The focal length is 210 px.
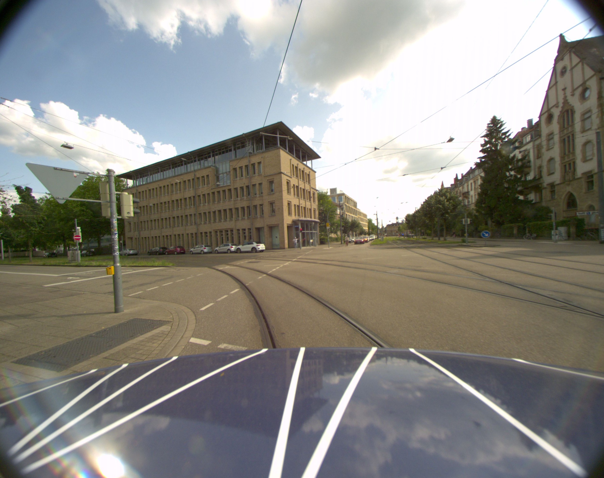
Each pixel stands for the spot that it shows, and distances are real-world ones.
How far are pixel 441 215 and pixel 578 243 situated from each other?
13.8 meters

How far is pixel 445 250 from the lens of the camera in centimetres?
1814

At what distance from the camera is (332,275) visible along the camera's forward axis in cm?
903

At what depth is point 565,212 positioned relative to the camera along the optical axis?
1105 inches

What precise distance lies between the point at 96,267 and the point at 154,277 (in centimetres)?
1352

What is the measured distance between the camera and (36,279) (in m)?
13.5

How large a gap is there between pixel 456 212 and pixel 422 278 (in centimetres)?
3135

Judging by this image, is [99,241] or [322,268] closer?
[322,268]

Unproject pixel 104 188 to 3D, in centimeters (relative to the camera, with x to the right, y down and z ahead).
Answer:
(-448, -120, 478)

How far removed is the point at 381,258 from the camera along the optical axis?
14.6 metres

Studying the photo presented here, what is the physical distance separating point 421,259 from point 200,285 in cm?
1204

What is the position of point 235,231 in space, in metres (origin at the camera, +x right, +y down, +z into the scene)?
(-11.26, -1.68, 35.03)

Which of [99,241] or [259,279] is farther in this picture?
[99,241]

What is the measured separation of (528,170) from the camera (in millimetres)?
35639

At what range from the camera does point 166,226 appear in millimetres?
43220

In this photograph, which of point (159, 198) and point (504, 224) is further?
point (159, 198)

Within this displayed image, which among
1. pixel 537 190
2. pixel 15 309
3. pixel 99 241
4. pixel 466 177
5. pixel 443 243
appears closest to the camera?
pixel 15 309

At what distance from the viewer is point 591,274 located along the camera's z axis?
23.4ft

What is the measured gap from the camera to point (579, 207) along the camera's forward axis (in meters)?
25.8

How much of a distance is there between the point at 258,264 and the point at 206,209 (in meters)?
28.3

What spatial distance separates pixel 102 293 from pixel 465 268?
1496 cm

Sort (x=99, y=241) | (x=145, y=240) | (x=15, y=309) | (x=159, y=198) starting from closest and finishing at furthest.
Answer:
(x=15, y=309), (x=159, y=198), (x=145, y=240), (x=99, y=241)

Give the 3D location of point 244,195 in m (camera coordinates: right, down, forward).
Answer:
(-9.87, -7.59, 35.38)
